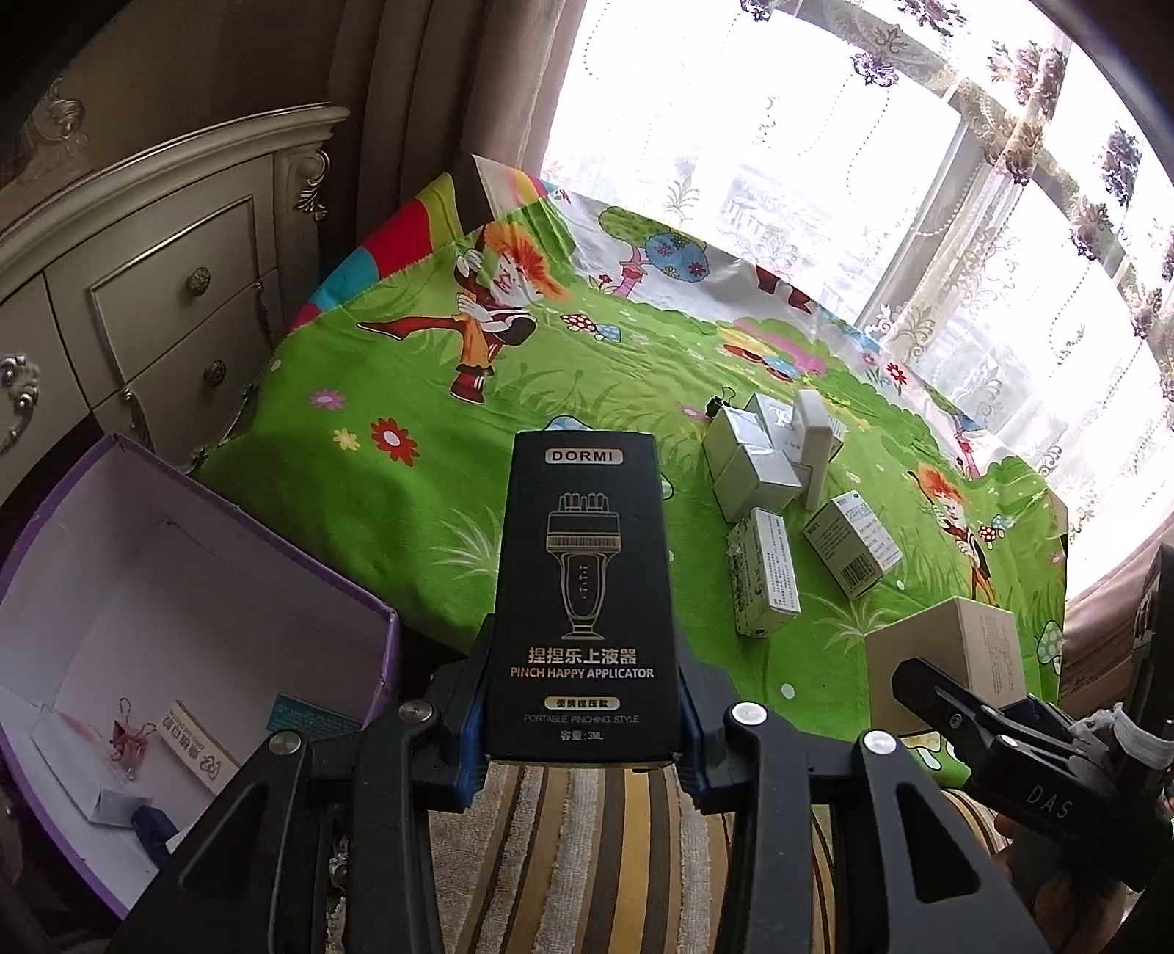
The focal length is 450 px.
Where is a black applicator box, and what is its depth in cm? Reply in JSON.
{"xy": [585, 687], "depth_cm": 8.3}
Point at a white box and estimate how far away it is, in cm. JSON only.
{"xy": [760, 551], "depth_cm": 24.8}
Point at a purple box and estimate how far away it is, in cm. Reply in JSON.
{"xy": [213, 634], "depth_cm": 24.6}
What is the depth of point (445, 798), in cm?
6.1
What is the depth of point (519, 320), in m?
0.404
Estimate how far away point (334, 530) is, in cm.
21.2
